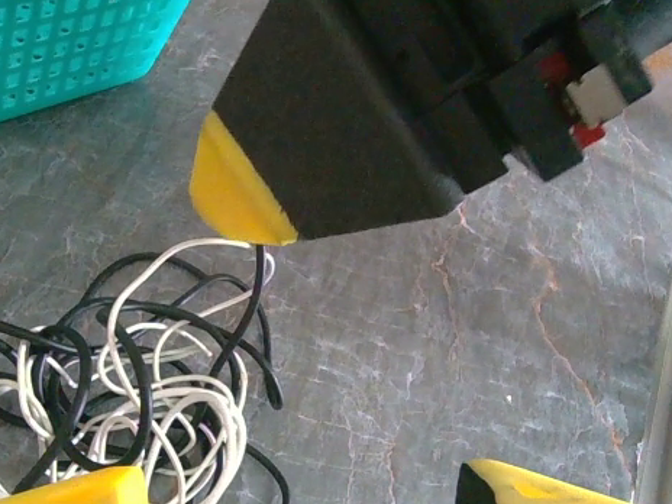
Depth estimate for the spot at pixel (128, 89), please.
31.5 cm

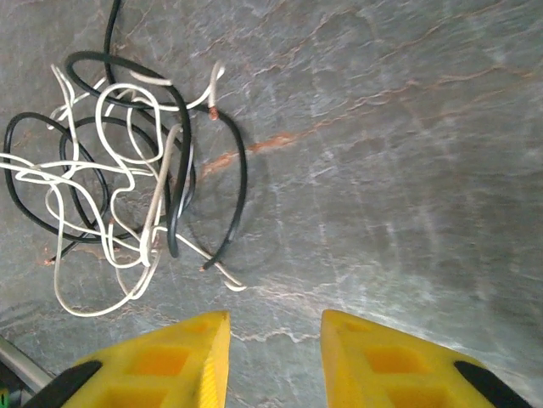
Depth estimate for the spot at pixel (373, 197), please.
12.4 cm

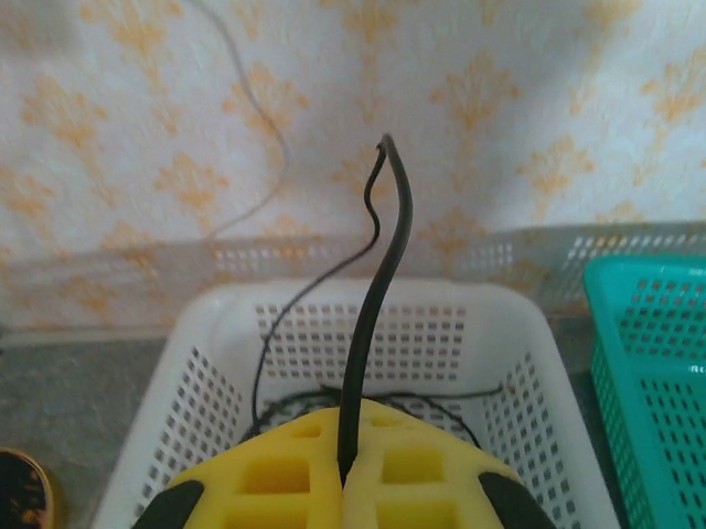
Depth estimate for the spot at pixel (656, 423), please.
35.0 cm

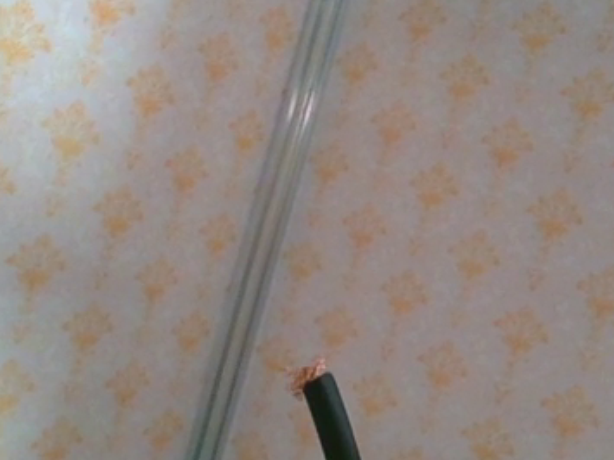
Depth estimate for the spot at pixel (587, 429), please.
62.6 cm

